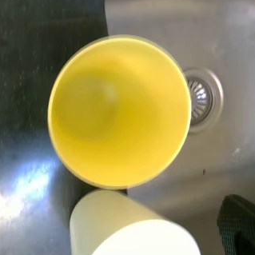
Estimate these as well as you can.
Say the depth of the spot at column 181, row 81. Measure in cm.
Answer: 15.1 cm
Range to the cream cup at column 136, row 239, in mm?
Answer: 159 mm
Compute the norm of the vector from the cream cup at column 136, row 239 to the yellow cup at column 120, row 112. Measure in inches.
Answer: 3.8 in
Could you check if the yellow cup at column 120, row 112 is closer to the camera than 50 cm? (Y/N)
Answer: Y
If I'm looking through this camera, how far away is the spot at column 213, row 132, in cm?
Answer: 42.5 cm
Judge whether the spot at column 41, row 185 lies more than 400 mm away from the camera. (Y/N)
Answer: N
